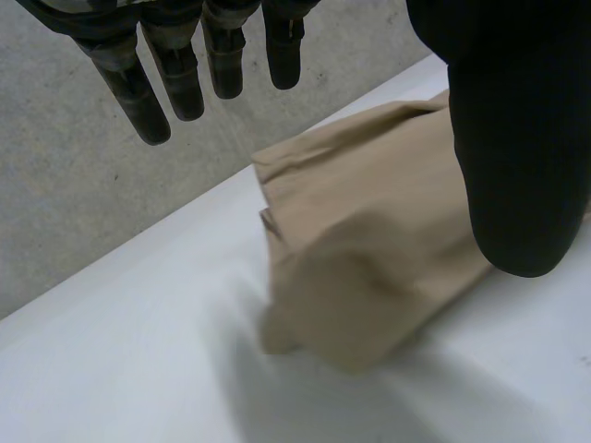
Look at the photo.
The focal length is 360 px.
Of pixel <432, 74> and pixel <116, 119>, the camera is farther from pixel <432, 74>.
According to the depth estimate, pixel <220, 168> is 26.2 in from the camera.
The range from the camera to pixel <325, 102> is 28.6 in.
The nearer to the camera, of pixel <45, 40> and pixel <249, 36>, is pixel <45, 40>.
